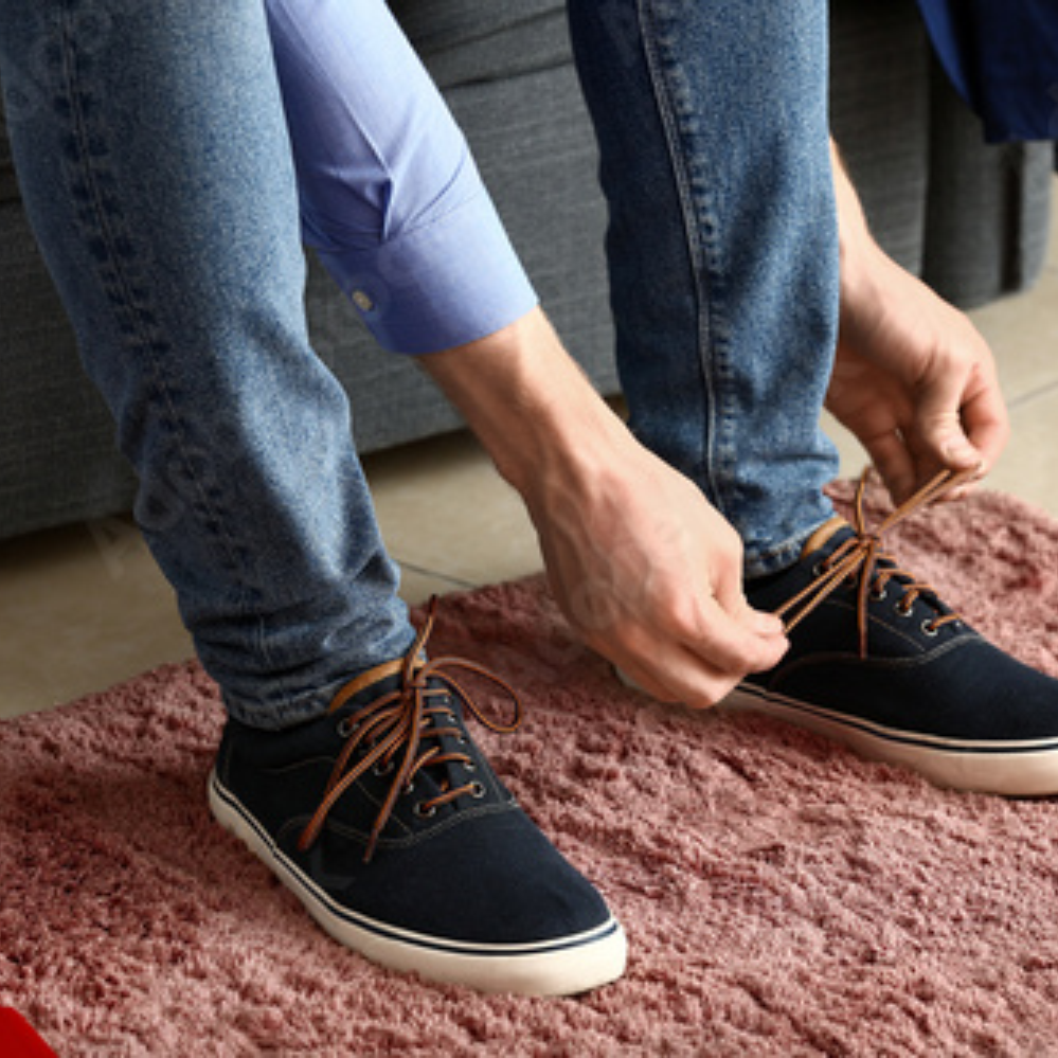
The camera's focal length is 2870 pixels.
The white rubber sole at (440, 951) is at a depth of 1.53 metres.
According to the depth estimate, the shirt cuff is 1.55 metres from the camera.
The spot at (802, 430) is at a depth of 1.76 metres.
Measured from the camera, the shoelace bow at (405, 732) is 1.59 metres away.
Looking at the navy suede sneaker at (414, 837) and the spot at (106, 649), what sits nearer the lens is the navy suede sneaker at (414, 837).
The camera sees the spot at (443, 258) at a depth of 1.55 metres.
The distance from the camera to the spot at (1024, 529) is 2.05 metres.
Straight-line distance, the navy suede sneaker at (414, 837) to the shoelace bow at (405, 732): 0.06 metres.
